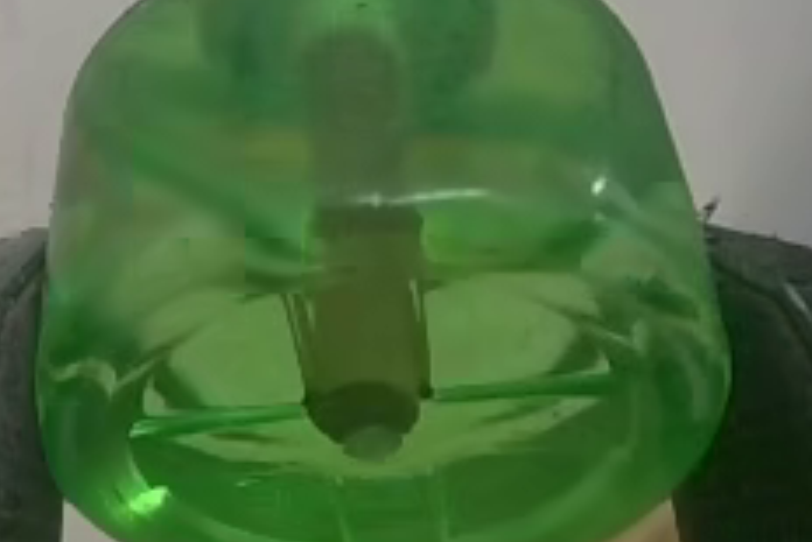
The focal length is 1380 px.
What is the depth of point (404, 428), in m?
0.081
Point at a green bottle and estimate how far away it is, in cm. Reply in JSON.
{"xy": [379, 319], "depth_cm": 7.7}
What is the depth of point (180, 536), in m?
0.085
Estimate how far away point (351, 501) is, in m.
0.085
